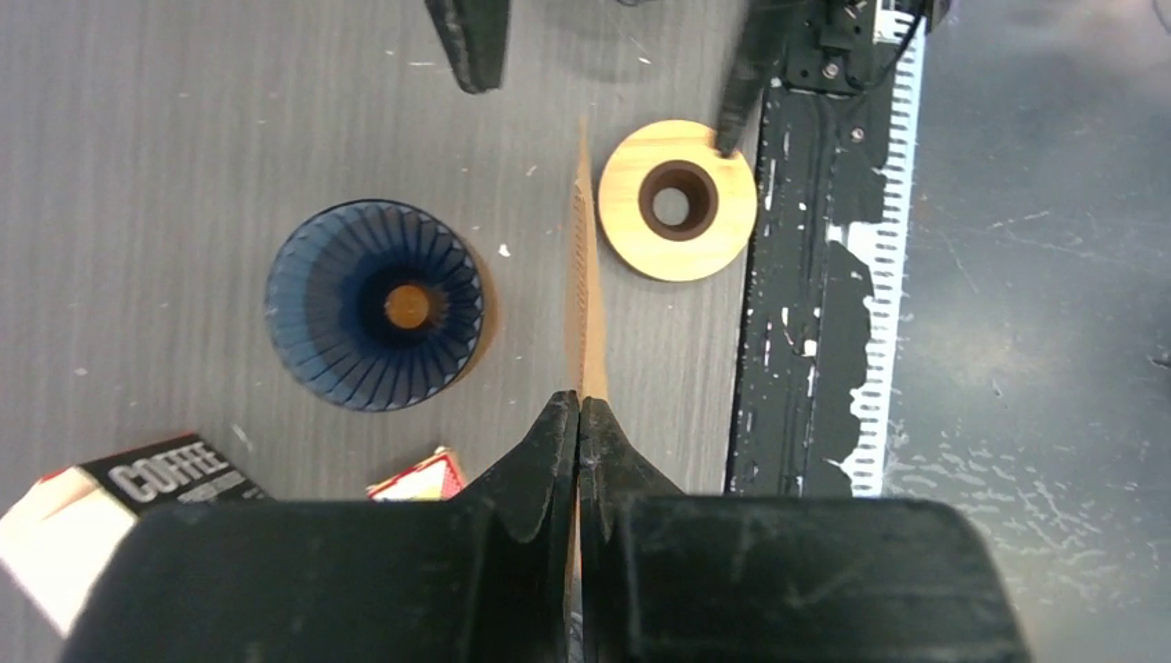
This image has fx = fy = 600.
the dripper width, estimated	3.8 in.
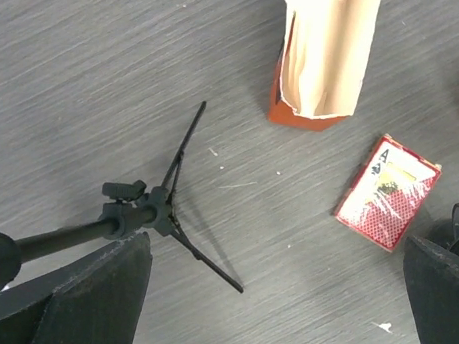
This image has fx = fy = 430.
the red playing card width, estimated	2.7 in.
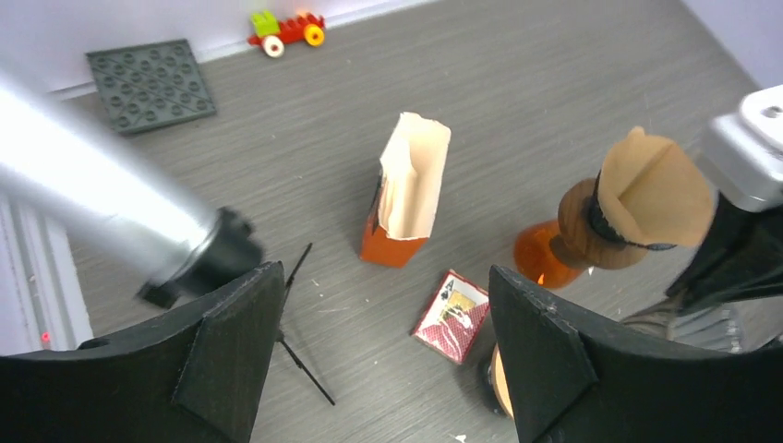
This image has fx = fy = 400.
the red playing-card pack width, estimated	2.7 in.
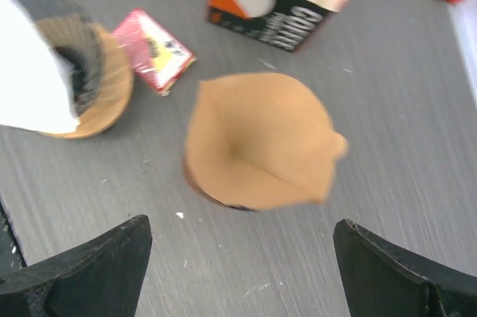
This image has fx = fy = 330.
the brown filter width, estimated	4.6 in.
